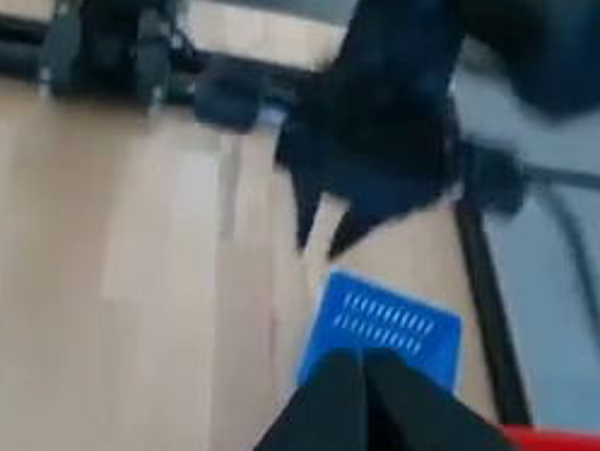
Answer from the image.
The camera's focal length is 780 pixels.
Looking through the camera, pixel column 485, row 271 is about 74.6 cm away.
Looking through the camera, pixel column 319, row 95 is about 40.5 cm away.
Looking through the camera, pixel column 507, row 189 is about 41.8 cm away.
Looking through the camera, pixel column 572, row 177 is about 234.9 cm away.
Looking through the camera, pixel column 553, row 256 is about 207.6 cm away.
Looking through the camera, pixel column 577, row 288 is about 202.2 cm away.
